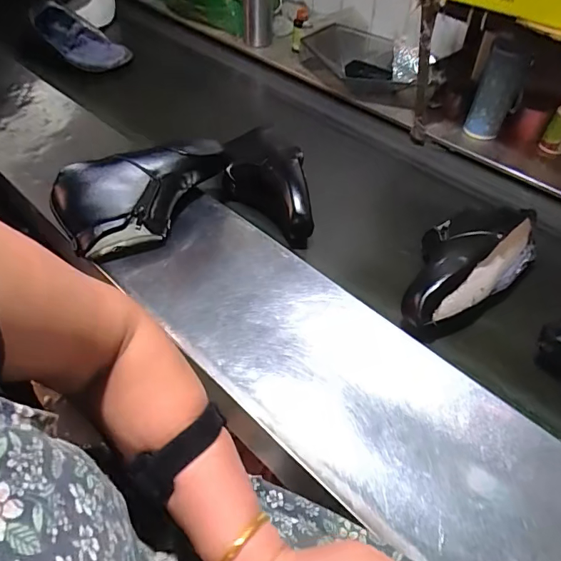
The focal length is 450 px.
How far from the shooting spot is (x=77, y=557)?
19.9 centimetres

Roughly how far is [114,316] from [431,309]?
427 mm

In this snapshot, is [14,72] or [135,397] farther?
[14,72]

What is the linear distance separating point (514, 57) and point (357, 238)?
448 millimetres

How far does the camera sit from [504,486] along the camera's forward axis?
0.482 meters

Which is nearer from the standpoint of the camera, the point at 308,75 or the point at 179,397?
the point at 179,397

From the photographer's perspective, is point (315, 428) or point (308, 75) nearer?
point (315, 428)

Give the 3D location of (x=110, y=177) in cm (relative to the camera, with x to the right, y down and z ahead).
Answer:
(-24.7, -14.9, 64.8)

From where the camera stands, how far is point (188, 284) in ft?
2.141

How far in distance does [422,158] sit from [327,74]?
390 mm

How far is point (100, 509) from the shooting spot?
0.803 ft

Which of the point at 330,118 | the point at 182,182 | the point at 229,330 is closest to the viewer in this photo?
the point at 229,330

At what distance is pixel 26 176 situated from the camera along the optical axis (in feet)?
2.596

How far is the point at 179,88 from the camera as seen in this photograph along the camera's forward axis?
98.4 centimetres

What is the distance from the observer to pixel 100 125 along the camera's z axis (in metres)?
0.902

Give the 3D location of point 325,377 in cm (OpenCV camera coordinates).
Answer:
(5.7, 12.2, 56.0)

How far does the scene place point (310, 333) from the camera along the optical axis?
0.601 m

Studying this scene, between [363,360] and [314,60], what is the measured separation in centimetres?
85.1

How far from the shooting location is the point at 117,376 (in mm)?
323

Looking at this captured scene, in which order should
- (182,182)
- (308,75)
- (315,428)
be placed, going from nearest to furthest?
(315,428)
(182,182)
(308,75)

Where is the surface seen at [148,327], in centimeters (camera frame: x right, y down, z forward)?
(-10.3, 3.7, 34.7)

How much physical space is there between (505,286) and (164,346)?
55.1 centimetres

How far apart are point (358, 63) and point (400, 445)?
3.217 ft
